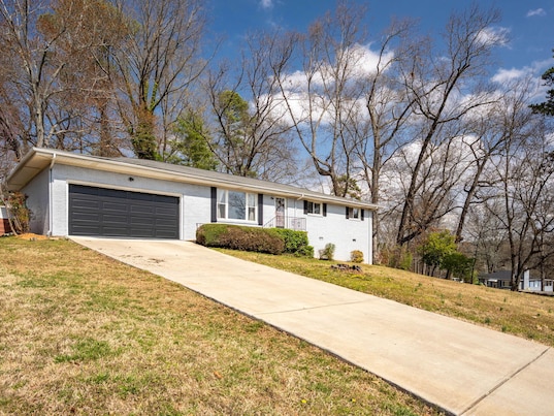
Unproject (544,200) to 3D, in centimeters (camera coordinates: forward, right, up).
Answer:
(2559, 1957, 53)

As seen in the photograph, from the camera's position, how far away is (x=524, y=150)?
25.1 metres

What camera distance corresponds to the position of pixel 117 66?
25406 millimetres

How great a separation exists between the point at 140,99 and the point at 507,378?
27.2m

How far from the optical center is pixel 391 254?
25.6 meters

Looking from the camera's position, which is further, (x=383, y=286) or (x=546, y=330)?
(x=383, y=286)

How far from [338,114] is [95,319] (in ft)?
89.5

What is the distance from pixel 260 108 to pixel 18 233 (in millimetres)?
20354

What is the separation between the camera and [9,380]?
279 centimetres

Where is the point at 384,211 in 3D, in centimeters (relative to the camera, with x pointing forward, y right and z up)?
(3154, 965, -28)

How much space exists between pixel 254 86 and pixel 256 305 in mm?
25825

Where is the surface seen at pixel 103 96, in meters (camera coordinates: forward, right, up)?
(19.15, -9.36, 6.02)

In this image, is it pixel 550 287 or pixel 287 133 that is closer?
pixel 287 133

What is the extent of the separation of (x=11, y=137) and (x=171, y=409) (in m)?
21.5

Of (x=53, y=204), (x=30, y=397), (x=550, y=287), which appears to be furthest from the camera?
(x=550, y=287)

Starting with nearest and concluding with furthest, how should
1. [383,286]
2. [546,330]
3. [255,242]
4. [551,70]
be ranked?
1. [546,330]
2. [383,286]
3. [255,242]
4. [551,70]

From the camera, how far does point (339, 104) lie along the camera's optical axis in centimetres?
2879

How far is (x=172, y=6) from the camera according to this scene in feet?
80.5

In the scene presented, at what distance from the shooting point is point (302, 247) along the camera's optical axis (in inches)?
658

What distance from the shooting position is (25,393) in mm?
2617

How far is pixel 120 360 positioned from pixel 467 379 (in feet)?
11.0

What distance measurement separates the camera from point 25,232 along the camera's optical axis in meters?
12.5

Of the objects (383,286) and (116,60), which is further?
(116,60)
